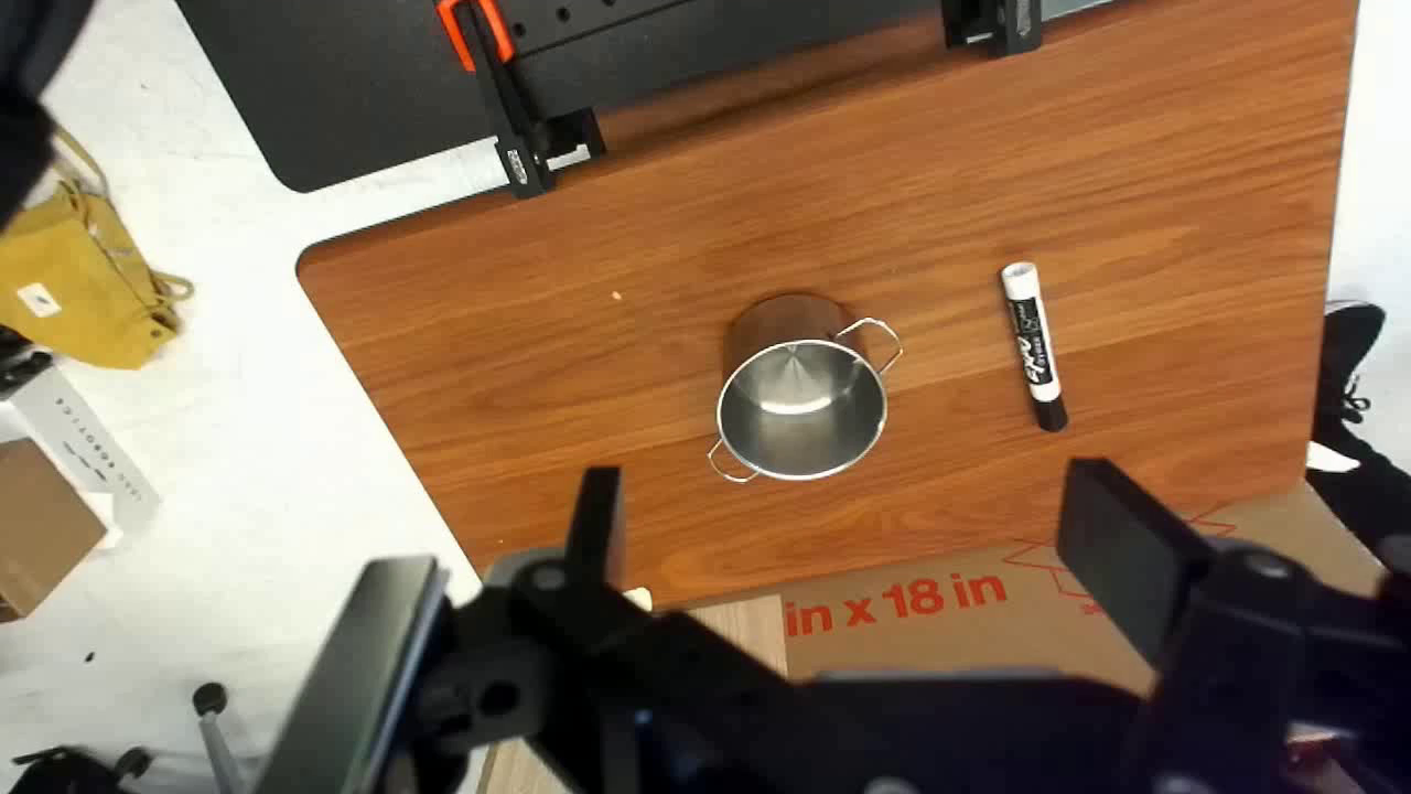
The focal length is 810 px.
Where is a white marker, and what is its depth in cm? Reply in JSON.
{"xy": [1031, 336], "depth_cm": 49.8}
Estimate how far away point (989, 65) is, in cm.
43.0
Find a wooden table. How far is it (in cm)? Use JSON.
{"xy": [528, 330], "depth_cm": 52.7}
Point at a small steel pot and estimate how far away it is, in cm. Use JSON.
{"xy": [801, 429], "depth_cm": 53.2}
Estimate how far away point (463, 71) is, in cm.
44.9
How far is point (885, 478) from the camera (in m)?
0.580
